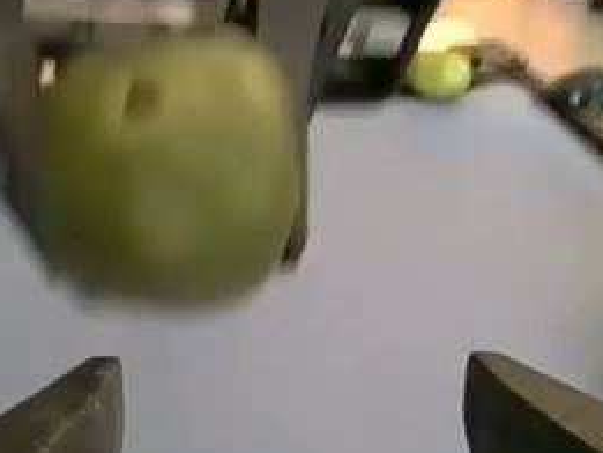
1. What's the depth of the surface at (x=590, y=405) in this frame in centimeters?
8.9
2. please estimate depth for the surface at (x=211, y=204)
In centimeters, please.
12.9
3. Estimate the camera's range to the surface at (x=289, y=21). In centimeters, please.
18.7
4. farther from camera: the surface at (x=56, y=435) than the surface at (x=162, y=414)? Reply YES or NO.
NO.
